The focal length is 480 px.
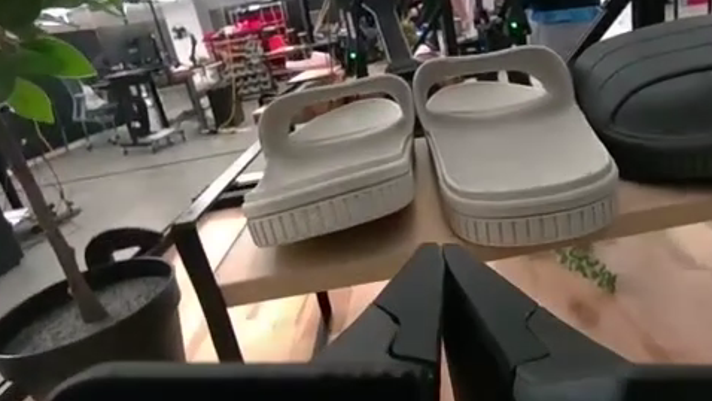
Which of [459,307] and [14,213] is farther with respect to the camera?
[14,213]

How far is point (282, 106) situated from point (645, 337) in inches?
11.87

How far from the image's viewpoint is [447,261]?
9.2 centimetres

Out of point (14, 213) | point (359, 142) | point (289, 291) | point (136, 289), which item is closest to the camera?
point (289, 291)

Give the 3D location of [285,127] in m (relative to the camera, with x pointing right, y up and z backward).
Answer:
(-0.042, 0.045, -0.298)

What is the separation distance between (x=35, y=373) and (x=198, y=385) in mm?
352

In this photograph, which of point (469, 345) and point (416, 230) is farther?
point (416, 230)

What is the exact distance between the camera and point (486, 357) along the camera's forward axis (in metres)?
0.069

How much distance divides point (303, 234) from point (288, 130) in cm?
9.1

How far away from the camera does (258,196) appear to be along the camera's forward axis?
0.235 m

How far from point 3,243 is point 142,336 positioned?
3.945 m

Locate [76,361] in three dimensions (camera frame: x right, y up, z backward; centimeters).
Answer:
(-17.2, -10.0, -31.9)

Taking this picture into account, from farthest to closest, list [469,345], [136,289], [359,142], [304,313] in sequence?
[304,313] > [136,289] > [359,142] > [469,345]

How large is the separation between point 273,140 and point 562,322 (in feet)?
0.814

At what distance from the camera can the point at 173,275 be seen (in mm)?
394

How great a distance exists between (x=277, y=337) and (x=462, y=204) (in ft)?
0.975

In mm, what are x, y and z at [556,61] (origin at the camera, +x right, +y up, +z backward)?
(120, 83, -276)

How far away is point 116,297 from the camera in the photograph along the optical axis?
39.9cm

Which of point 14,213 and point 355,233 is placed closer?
point 355,233

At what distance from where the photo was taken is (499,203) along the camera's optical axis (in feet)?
0.627

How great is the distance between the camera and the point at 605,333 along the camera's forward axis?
13.66 inches

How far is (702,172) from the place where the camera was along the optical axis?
0.197 meters

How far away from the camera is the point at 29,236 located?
4246 millimetres
